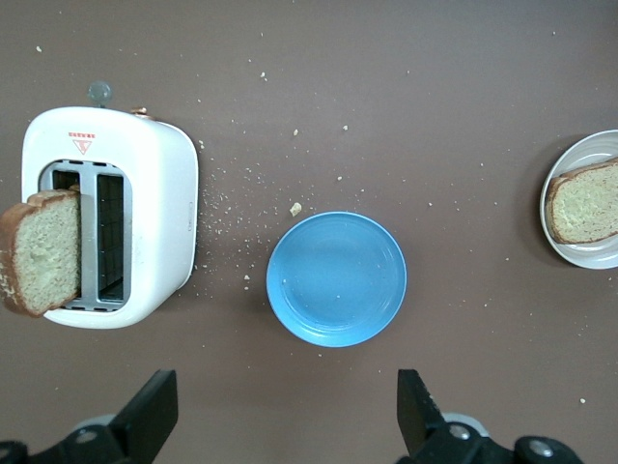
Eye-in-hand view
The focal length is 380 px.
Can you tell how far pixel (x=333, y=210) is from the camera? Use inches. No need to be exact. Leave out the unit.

21

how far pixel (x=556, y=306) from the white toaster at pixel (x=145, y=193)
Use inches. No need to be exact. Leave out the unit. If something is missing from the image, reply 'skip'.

24

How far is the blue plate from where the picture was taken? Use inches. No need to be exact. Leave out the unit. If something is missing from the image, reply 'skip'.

21

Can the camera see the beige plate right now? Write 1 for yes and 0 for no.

1

